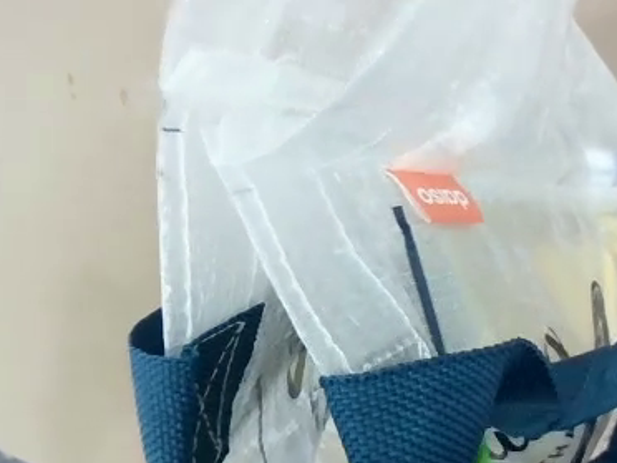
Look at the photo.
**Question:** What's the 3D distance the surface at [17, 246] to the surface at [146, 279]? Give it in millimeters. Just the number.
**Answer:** 146

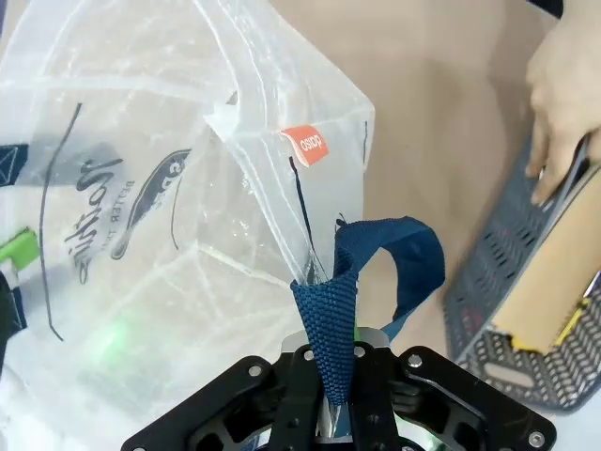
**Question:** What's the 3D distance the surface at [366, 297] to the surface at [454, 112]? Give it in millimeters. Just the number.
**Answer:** 233

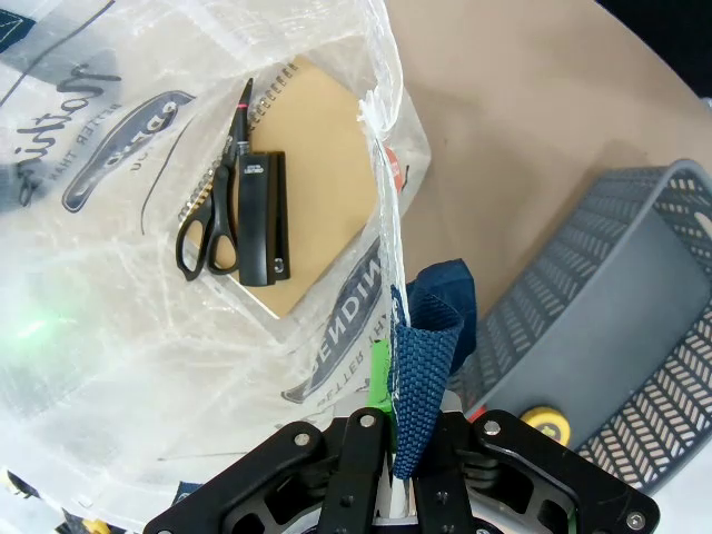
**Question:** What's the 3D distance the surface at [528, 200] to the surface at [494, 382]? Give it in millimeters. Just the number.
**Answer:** 171

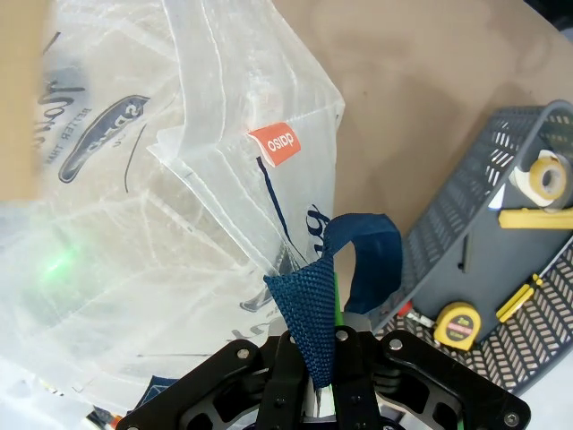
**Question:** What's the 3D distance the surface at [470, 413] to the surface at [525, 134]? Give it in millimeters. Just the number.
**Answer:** 238

